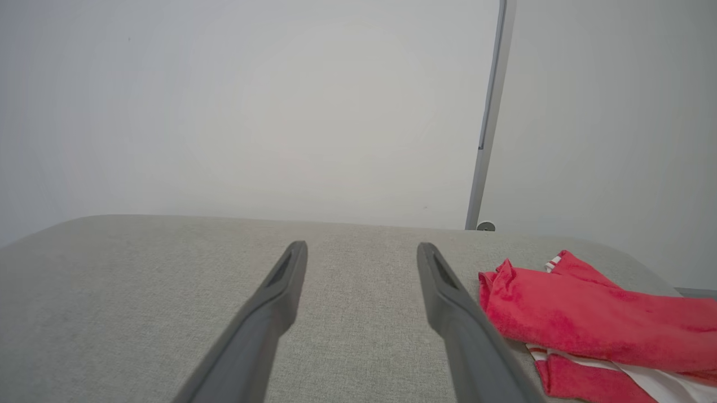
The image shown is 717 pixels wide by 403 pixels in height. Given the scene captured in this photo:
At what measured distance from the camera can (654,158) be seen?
0.638m

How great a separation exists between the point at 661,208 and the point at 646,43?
0.413 metres

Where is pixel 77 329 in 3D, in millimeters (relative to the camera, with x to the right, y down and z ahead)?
(-293, 133, 275)

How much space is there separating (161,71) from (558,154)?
93.6 centimetres

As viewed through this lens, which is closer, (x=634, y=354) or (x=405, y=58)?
(x=634, y=354)

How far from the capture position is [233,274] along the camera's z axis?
34.5 cm

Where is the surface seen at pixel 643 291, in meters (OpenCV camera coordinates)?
(0.351, 0.111, 0.330)

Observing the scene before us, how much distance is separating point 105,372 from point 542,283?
0.417 m

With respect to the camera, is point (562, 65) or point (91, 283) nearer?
point (91, 283)

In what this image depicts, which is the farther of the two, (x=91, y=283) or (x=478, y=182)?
(x=478, y=182)

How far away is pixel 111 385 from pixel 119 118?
2.175 feet

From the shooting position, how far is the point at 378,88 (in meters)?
0.575

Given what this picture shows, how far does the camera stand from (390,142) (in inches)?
24.56

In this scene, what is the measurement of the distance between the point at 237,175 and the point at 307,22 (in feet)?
1.245

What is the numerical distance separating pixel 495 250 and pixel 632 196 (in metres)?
0.570

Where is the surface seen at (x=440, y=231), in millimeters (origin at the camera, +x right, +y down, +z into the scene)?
(134, 50, 457)

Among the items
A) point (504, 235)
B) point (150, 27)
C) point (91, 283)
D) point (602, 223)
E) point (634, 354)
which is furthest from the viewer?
point (602, 223)

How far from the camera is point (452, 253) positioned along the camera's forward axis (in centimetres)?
39.0

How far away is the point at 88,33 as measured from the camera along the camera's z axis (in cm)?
57.3

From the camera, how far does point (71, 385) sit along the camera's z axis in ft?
0.736

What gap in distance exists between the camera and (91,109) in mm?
648

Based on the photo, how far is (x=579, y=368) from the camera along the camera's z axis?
0.218 meters

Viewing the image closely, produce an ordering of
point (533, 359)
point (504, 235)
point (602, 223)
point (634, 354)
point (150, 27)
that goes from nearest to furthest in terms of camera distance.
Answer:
point (634, 354) → point (533, 359) → point (504, 235) → point (150, 27) → point (602, 223)
